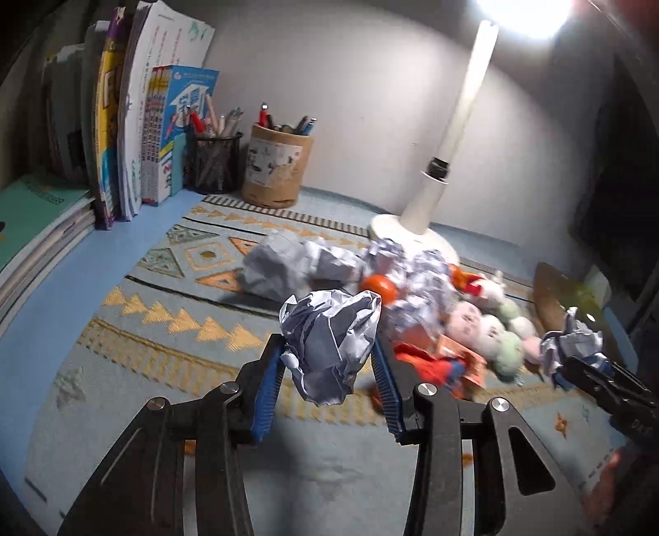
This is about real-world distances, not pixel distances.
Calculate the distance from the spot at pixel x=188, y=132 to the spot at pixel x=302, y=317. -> Around 386 mm.
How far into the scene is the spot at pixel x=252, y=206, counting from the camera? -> Around 372 mm.
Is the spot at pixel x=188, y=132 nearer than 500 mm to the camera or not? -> Yes.
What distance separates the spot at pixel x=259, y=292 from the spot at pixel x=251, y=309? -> Around 18 mm.
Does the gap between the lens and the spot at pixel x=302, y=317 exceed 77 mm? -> Yes.
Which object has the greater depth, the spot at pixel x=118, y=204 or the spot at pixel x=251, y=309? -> The spot at pixel x=118, y=204.
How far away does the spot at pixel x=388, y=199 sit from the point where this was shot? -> Around 459 mm.
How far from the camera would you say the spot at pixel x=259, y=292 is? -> Around 216 mm.
